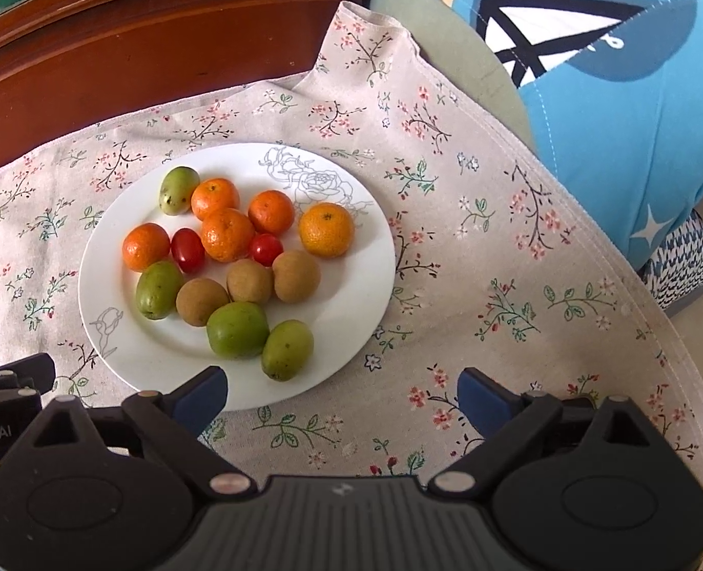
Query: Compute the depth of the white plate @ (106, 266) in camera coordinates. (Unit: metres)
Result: 0.212 metres
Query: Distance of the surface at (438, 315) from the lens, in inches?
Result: 8.8 inches
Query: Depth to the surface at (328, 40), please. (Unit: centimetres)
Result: 29.0 centimetres
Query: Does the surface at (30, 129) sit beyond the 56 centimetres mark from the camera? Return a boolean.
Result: False
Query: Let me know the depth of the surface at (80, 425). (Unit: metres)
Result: 0.064 metres
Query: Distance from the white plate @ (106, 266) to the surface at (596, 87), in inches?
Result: 11.6 inches
